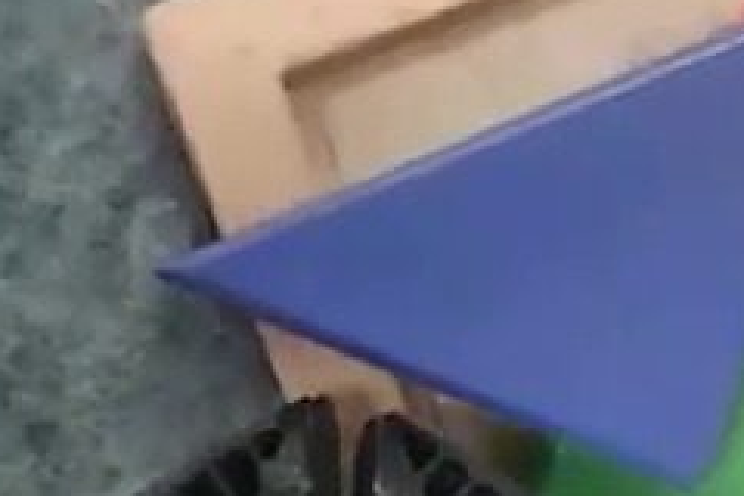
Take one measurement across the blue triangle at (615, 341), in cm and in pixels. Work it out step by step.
True size ≈ 3.4 cm
Endpoints: (525, 116), (672, 480)
Size in pixels = sqrt((672 - 525)^2 + (480 - 116)^2) = 393 px
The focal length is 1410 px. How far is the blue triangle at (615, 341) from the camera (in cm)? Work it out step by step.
Depth = focal length * true size / size in pixels = 1410 * 3.4 / 393 = 12.2 cm
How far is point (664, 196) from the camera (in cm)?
12.1
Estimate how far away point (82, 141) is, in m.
0.131
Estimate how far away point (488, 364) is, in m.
0.119
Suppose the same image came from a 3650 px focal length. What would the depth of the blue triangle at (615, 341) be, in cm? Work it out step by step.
Depth = focal length * true size / size in pixels = 3650 * 3.4 / 393 = 31.6 cm
